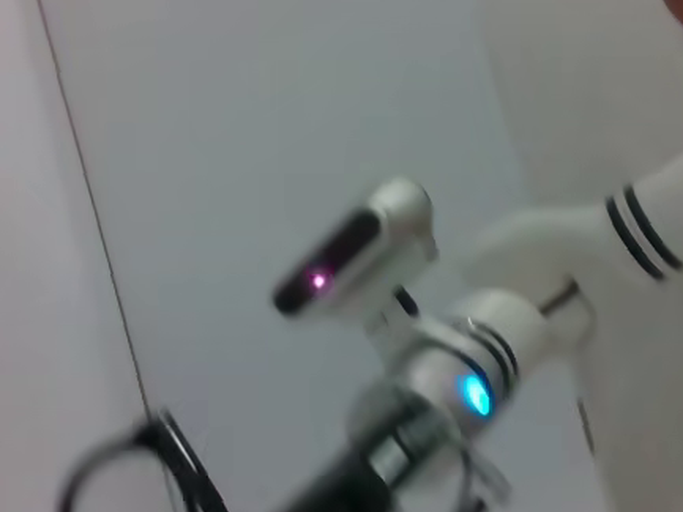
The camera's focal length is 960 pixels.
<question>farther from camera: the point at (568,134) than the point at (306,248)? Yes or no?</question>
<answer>Yes.</answer>
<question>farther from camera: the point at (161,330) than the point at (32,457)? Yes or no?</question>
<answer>Yes.</answer>
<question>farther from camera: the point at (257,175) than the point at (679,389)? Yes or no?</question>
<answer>No.</answer>
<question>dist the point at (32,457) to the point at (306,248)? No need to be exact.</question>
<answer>~29 centimeters.</answer>
